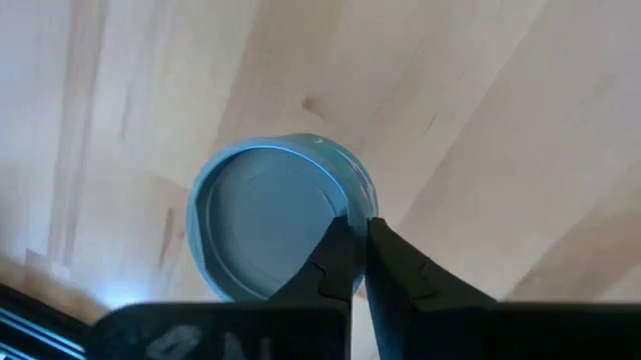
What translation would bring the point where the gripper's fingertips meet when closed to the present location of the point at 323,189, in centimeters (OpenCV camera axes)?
(-0.9, -1.6, 0.1)

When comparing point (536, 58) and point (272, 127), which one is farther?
point (272, 127)

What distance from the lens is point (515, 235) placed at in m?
0.218

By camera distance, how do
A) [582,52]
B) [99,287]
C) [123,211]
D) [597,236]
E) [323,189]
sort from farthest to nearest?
[99,287] → [123,211] → [597,236] → [582,52] → [323,189]

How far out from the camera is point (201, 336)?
3.5 centimetres

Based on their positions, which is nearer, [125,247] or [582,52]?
[582,52]

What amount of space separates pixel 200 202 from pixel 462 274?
0.651ft

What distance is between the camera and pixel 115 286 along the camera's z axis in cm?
30.9

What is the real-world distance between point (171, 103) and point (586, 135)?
0.263m

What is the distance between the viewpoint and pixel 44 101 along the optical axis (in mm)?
245

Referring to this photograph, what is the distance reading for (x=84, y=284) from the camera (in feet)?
1.035

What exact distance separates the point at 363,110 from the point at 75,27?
0.664 feet

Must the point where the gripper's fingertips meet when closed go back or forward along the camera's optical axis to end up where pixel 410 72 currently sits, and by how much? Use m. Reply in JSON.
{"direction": "forward", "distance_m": 0.083}

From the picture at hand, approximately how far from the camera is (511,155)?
200 mm

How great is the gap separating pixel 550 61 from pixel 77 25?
0.296m

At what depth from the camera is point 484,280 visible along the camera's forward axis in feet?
0.772

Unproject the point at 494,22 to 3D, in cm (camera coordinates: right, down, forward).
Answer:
(9.5, -8.6, 17.5)

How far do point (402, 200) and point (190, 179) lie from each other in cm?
15.7

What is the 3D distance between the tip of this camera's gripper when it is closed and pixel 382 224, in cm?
1.5

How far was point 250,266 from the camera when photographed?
0.124m

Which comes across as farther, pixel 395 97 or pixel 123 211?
pixel 123 211

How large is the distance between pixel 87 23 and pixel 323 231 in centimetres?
22.4

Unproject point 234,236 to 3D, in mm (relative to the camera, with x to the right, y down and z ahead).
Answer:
(-32, 21, 123)

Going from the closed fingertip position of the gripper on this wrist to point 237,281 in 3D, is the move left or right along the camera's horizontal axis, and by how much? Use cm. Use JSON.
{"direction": "left", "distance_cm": 4.2}

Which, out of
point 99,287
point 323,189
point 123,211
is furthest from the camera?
point 99,287

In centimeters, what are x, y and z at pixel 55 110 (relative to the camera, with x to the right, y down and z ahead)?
(-20.1, -5.4, 24.6)

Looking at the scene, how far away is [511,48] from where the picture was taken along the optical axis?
179mm
